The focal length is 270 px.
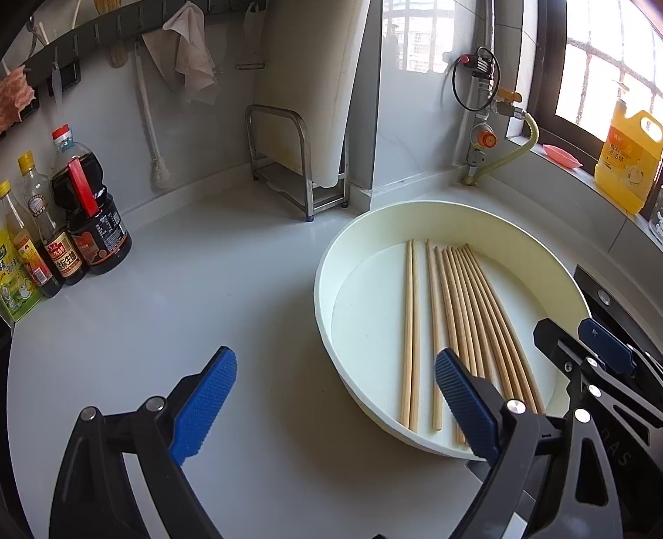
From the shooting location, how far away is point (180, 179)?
440 mm

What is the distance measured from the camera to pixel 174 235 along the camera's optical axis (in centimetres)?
39.9

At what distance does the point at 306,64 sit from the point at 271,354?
36.9cm

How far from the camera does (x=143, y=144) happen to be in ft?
1.161

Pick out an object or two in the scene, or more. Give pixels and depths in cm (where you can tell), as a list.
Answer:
- white cutting board (293, 159): 37.9 cm
- yellow detergent jug (628, 159)

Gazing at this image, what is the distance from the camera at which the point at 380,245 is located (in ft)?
1.046

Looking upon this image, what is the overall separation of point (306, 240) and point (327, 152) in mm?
129

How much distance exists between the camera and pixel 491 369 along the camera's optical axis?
20.1cm

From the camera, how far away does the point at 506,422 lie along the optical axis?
5.8 centimetres

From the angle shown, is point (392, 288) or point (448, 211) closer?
point (392, 288)

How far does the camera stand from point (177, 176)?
43.3 centimetres

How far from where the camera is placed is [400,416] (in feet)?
0.603

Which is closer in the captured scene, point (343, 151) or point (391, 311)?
point (391, 311)

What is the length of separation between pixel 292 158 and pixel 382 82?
17.7 centimetres

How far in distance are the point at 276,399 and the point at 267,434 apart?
0.115 feet

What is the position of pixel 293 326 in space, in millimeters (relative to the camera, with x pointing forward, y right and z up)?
(278, -41, -61)

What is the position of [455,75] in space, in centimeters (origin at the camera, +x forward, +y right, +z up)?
(35.2, 22.4, 35.6)

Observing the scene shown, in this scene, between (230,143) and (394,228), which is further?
(230,143)
